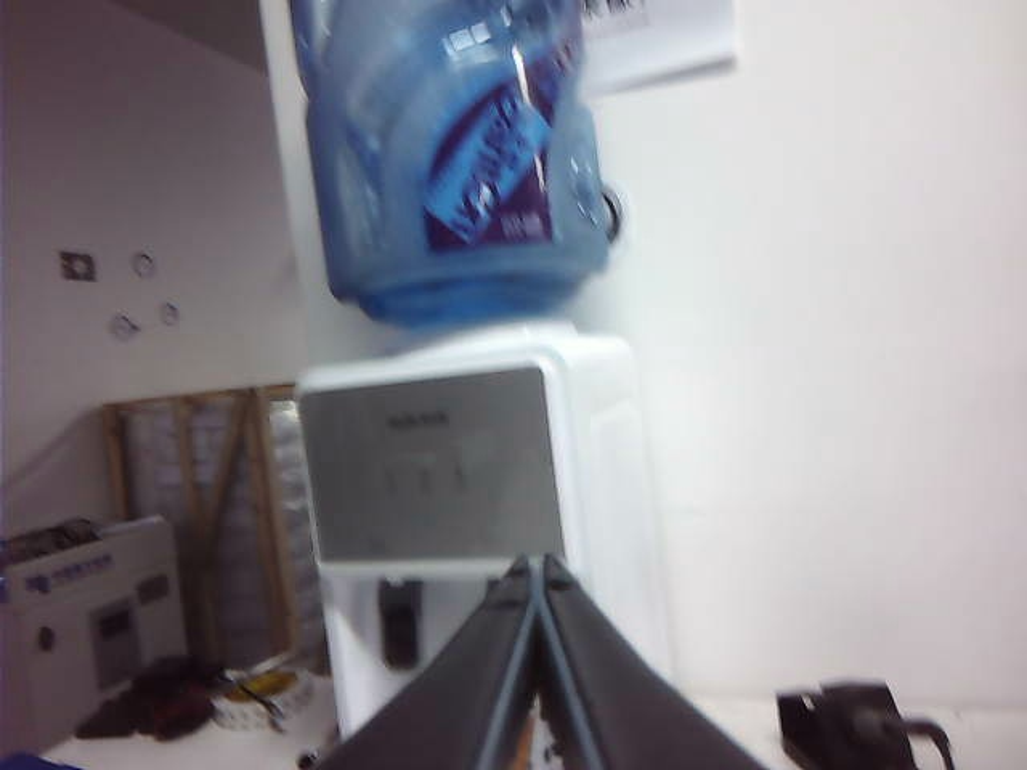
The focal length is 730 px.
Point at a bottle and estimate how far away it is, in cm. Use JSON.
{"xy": [458, 183], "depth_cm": 61.6}
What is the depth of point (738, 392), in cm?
76.0
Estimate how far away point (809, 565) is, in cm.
74.8
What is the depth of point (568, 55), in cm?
69.3
